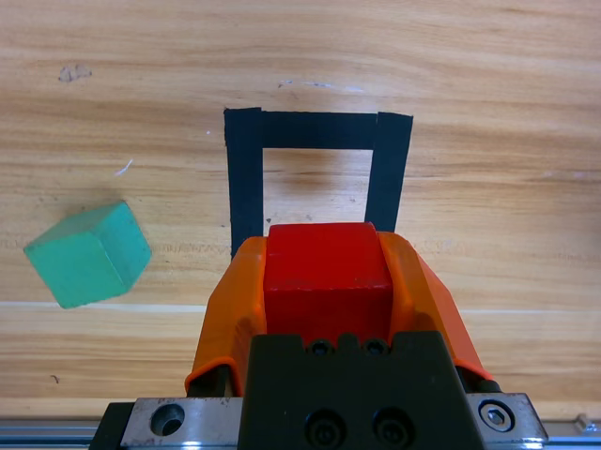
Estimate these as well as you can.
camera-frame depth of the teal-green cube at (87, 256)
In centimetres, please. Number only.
18.7
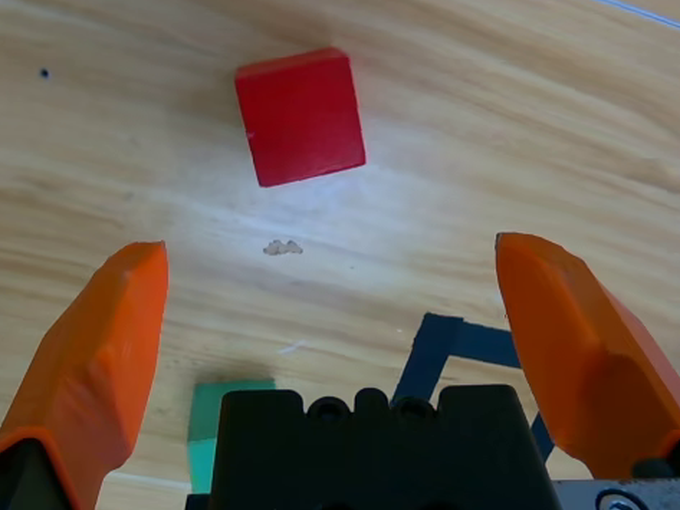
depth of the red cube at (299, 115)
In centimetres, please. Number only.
19.6
